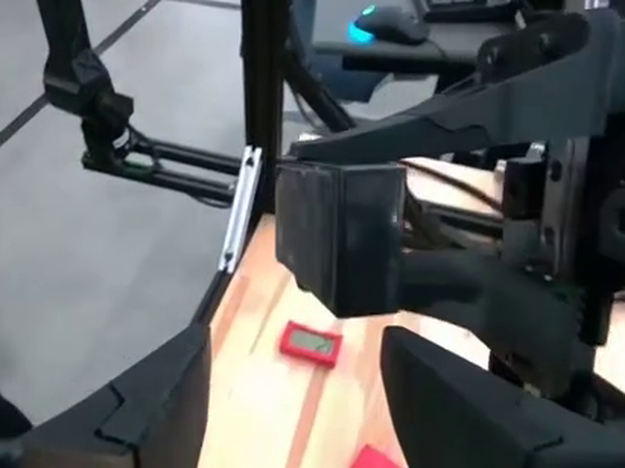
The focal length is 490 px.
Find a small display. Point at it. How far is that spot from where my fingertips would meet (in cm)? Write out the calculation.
Where the fingertips would meet: at (299, 344), depth ≈ 10.9 cm
Small display: at (309, 344), depth ≈ 53.8 cm
Forward = object depth - fingertip depth = 53.8 - 10.9 = 42.9 cm
Right of the fingertips ≈ 5.3 cm
Down from the fingertips ≈ 7.2 cm
Total distance = √(forward² + right² + down²) = √(42.9² + 5.3² + 7.2²) = 43.8 cm
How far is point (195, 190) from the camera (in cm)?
69.3
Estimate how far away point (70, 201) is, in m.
2.01
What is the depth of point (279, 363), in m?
0.53
